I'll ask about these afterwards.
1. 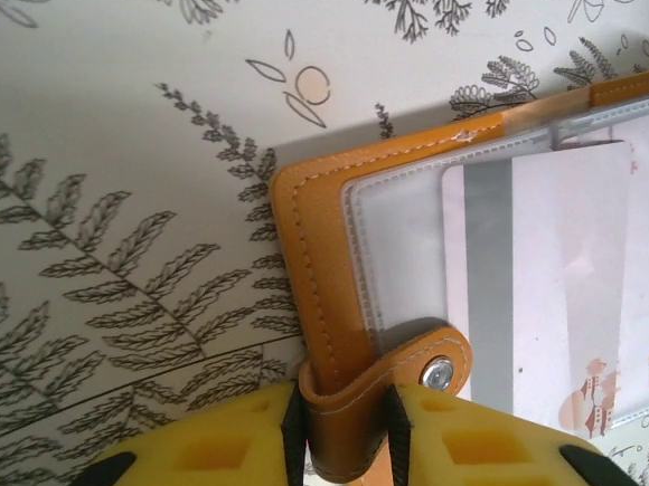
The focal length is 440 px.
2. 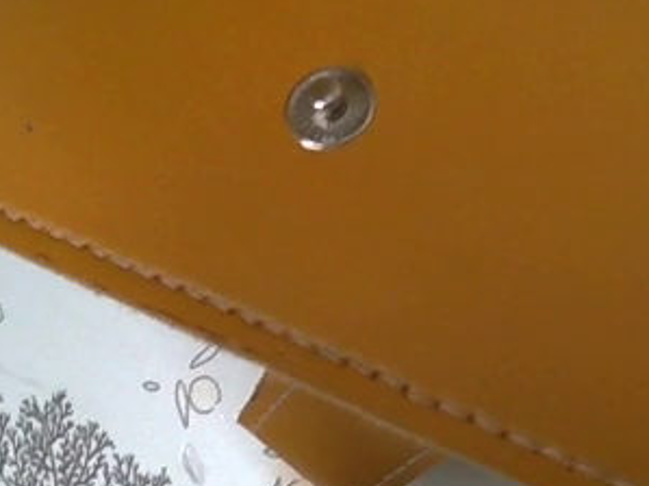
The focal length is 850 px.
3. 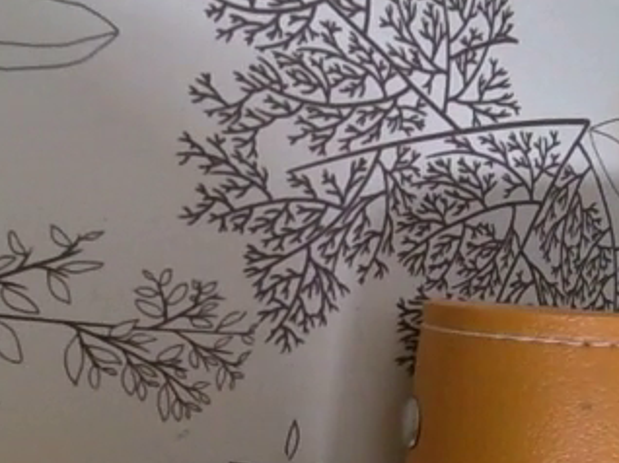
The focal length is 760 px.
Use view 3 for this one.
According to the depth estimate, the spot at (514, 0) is 113 mm from the camera.
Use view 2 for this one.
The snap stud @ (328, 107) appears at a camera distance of 85 mm.
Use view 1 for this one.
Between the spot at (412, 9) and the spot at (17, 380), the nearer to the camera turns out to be the spot at (17, 380).
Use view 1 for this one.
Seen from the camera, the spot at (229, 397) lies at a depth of 88 mm.
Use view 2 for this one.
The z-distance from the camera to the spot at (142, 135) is 87 mm.
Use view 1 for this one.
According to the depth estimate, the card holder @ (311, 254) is 85 mm from the camera.
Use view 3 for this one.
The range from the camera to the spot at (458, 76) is 109 mm.
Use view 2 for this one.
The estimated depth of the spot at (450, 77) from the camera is 83 mm.
